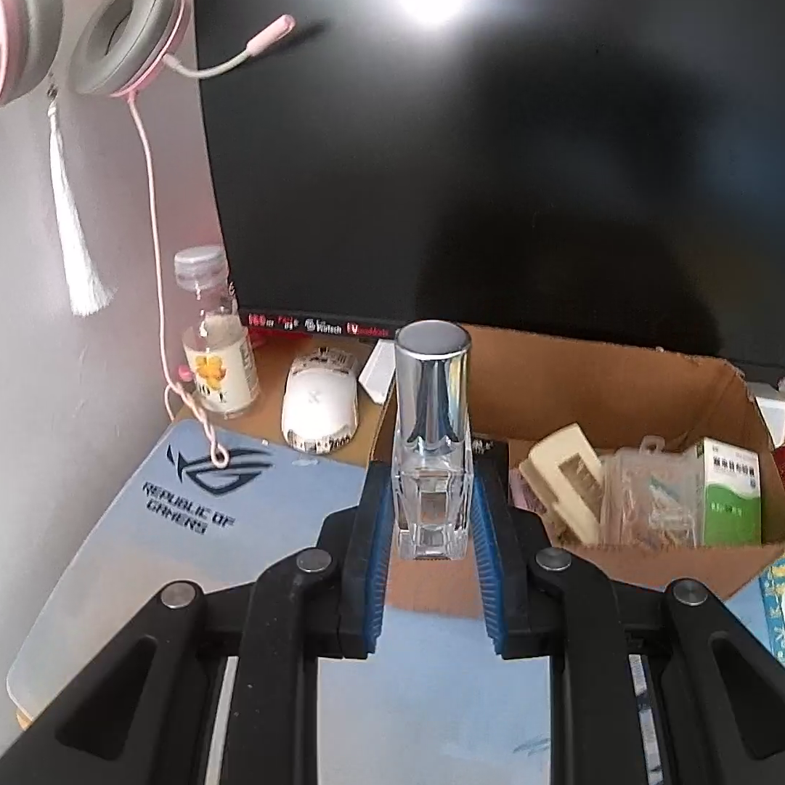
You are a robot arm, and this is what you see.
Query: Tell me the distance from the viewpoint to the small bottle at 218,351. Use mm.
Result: About 315 millimetres.
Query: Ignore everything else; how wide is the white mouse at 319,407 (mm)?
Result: About 60 millimetres across.
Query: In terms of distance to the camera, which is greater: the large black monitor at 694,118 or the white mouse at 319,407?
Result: The white mouse is further away.
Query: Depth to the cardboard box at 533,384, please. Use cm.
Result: Roughly 31.2 centimetres from the viewpoint.
